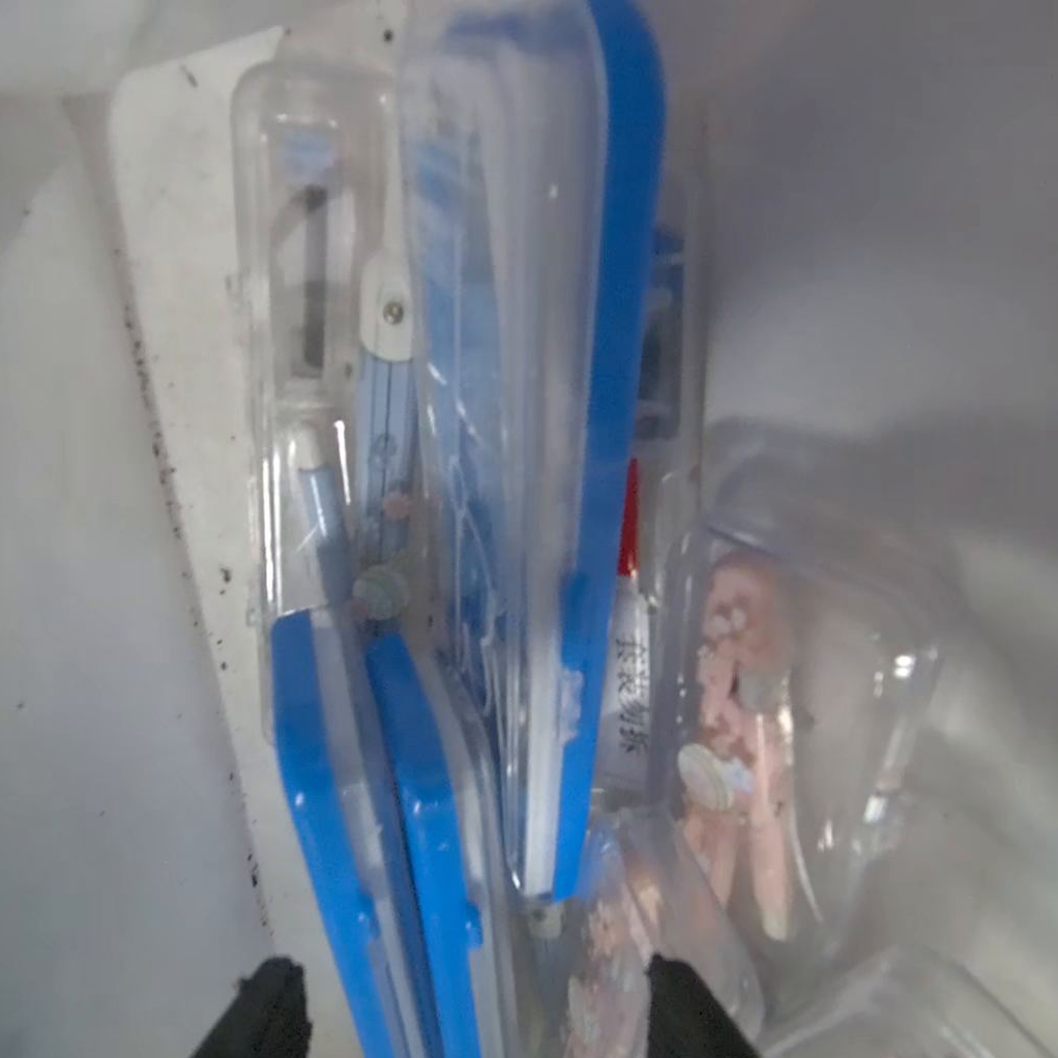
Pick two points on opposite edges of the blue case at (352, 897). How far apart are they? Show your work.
True size: about 1.9 cm
Endpoints: (318, 906), (413, 883)
Size in pixels = sqrt((413 - 318)^2 + (906 - 883)^2) = 98 px
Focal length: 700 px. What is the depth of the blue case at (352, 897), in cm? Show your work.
Depth = focal length * true size / size in pixels = 700 * 1.9 / 98 = 13.6 cm
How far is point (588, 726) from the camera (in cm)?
12.9
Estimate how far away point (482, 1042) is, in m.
0.16
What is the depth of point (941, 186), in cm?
9.9
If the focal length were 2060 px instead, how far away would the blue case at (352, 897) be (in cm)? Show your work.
Depth = focal length * true size / size in pixels = 2060 * 1.9 / 98 = 39.9 cm
